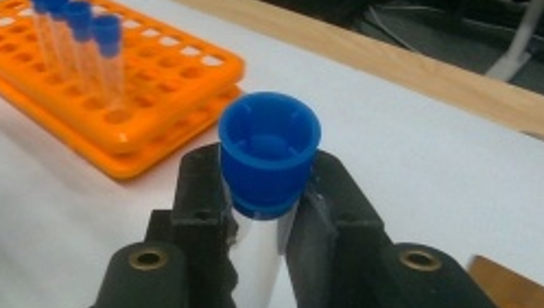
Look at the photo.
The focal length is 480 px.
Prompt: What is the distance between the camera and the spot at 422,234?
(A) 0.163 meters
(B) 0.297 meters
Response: (B) 0.297 meters

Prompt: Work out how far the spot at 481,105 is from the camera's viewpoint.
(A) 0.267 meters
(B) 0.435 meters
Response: (B) 0.435 meters

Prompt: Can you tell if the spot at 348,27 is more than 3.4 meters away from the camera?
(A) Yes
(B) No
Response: (B) No

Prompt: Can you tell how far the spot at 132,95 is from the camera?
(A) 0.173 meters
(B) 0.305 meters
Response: (B) 0.305 meters

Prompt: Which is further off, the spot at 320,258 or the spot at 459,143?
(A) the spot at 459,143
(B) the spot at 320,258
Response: (A) the spot at 459,143

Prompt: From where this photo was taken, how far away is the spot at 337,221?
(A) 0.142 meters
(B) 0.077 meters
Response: (B) 0.077 meters

